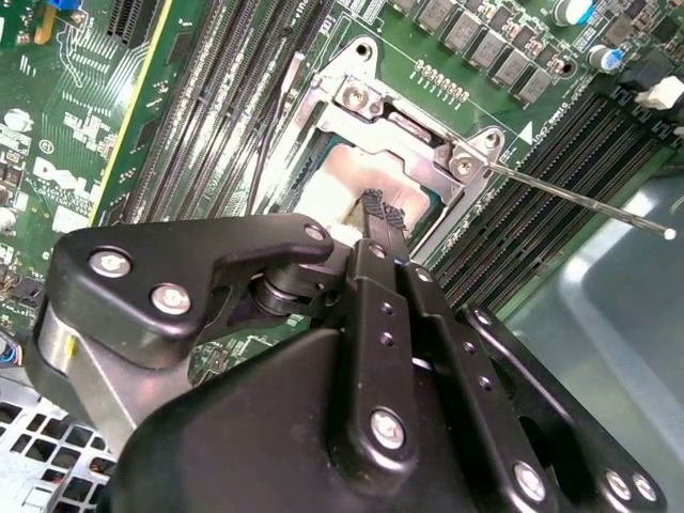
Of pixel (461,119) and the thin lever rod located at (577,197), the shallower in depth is the thin lever rod located at (577,197).
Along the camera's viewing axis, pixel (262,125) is fifteen centimetres out.
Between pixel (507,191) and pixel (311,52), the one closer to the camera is pixel (311,52).
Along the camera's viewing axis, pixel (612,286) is sixteen centimetres out.
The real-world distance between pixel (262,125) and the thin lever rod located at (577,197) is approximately ten centimetres.
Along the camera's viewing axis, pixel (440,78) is fourteen centimetres out.
